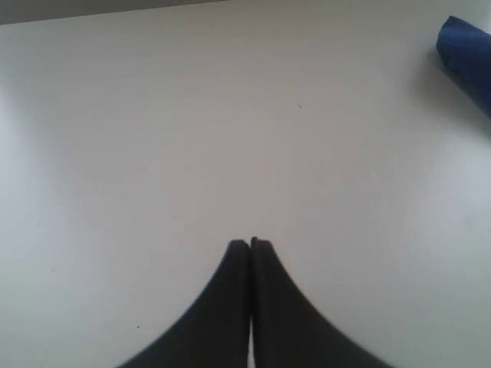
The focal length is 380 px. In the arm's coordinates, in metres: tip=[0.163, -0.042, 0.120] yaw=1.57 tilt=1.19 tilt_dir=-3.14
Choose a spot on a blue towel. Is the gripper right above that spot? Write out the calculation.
Blue towel: pixel (466, 52)
Spot straight below the gripper: below the image
Error right in the image ≈ 0.243 m
Error up in the image ≈ 0.327 m
Image right, in the arm's axes = (cos(yaw), sin(yaw)) = (cos(1.57), sin(1.57)) = (0.001, 1.000)
Image up, in the arm's axes = (-sin(yaw), cos(yaw)) = (-1.000, 0.001)
Move = error right × image right + error up × image up = 0.243 × (0.001, 1.000) + 0.327 × (-1.000, 0.001) = (-0.327, 0.243) m
Goal = tip + move = (0.163, -0.042) + (-0.327, 0.243) = (-0.164, 0.201) m
Distance to move = √((-0.327)² + 0.243²) = 0.407 m
Lined up (within 0.02 m)? 0.407 ≥ 0.02, so no
